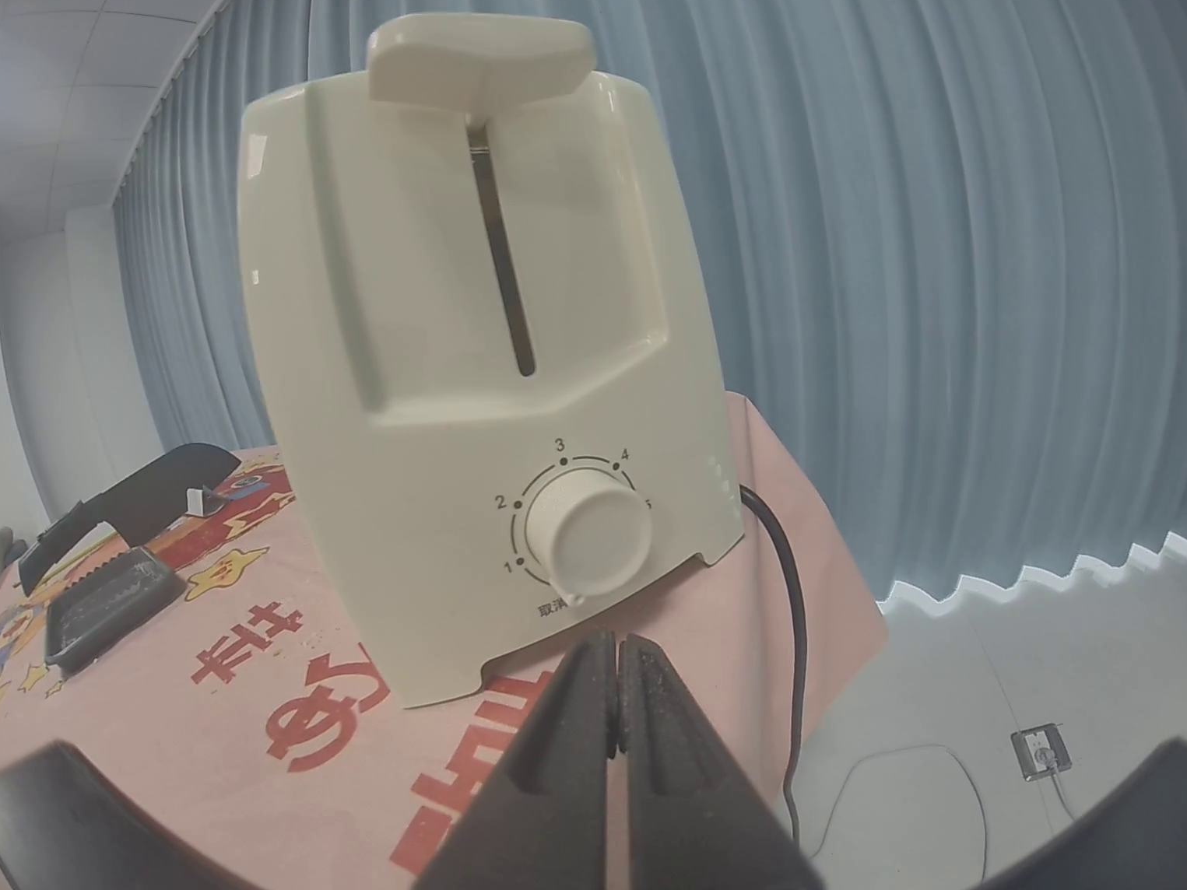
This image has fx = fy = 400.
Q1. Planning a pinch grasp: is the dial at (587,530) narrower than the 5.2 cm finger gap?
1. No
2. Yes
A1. 2

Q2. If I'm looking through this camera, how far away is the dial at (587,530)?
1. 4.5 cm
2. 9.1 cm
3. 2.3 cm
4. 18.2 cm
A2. 2

